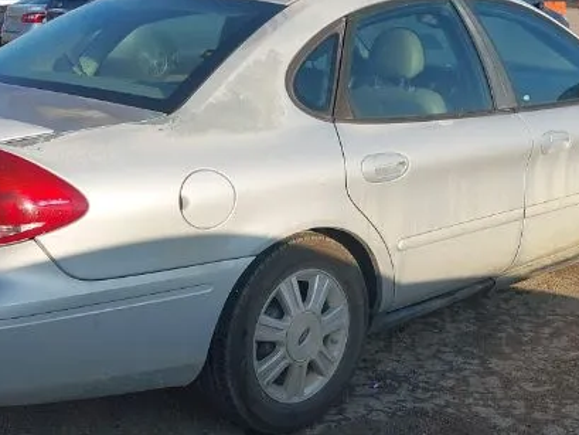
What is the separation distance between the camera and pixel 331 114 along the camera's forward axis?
11.0 feet

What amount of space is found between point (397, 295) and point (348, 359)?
1.12 feet

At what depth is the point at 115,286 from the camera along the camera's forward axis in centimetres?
274

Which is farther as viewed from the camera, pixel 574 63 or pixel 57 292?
pixel 574 63

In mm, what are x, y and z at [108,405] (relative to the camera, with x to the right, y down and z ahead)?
(-679, 705, 3513)

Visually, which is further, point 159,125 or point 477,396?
point 477,396

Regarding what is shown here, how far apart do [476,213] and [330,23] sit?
3.26ft

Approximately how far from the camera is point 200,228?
2875 millimetres

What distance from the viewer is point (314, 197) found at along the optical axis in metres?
3.18

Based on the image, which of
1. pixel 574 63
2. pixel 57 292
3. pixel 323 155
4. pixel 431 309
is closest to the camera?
pixel 57 292

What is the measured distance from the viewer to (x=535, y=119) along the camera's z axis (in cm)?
416

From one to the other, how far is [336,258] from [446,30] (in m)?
1.25

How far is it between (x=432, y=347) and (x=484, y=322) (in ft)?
1.47

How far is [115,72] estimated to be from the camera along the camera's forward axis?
3426 mm

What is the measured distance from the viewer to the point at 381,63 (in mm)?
3633

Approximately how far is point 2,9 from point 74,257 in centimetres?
2090

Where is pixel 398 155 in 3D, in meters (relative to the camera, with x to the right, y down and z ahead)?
(0.40, -0.23, 3.49)

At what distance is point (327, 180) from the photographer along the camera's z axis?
3.23 m

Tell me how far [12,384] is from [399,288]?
1.56 m

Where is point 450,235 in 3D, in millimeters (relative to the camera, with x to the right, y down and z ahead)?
(637, 73, 3759)

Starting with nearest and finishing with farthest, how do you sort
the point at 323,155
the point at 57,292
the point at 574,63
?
the point at 57,292, the point at 323,155, the point at 574,63

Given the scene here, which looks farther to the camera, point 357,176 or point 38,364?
point 357,176

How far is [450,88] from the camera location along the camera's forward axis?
3893 millimetres
